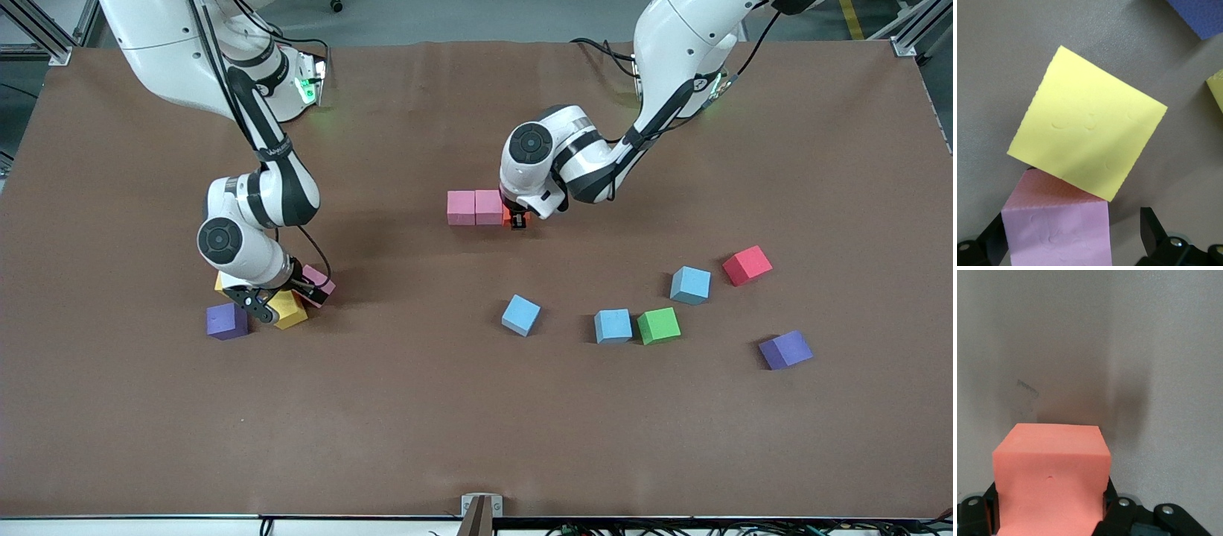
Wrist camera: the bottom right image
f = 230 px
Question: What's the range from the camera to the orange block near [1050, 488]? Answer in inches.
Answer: Looks like 4.7 in.

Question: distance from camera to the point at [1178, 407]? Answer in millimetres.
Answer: About 169 mm from the camera.

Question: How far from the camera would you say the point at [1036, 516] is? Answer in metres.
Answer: 0.123 m or so.

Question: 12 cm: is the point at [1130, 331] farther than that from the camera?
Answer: yes

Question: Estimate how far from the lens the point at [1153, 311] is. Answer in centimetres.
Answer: The depth is 16.0 cm.

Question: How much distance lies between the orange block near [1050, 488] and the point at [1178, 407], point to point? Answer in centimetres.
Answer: Looks like 10.5 cm.

